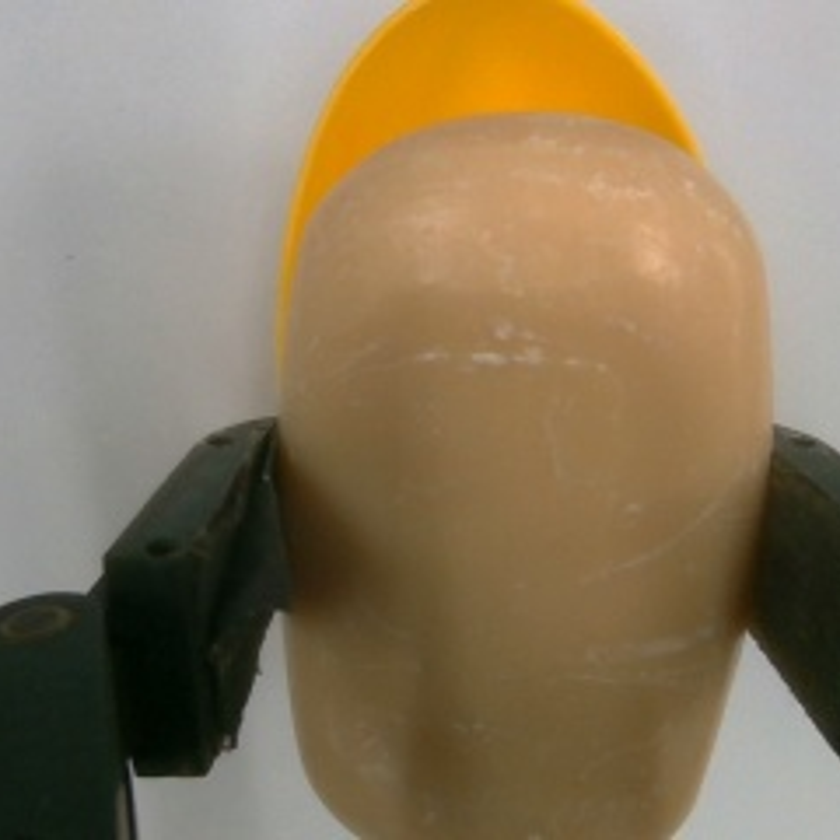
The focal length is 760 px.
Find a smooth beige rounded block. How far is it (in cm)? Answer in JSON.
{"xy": [526, 369], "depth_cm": 7.2}
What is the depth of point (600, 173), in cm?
7.4
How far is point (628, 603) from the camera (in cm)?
7.9
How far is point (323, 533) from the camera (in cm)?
8.3
